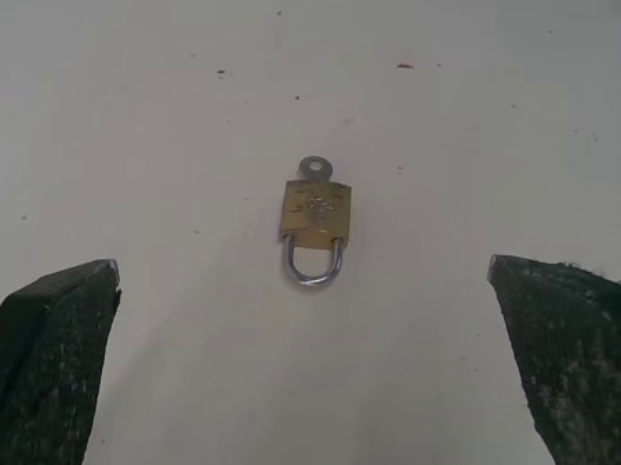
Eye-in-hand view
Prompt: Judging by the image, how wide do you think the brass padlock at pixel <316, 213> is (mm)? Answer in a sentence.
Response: Edge to edge, the brass padlock at pixel <316, 213> spans 22 millimetres.

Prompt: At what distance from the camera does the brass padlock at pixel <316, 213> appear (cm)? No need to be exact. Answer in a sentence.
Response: Looking through the camera, the brass padlock at pixel <316, 213> is about 18 centimetres away.

